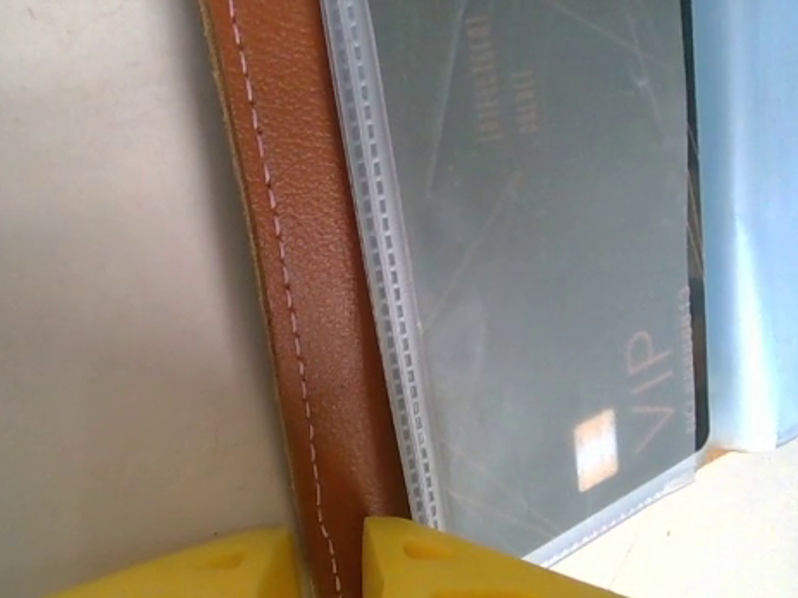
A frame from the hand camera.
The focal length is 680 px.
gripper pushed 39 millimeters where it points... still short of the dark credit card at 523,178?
No.

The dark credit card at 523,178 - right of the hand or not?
Yes.

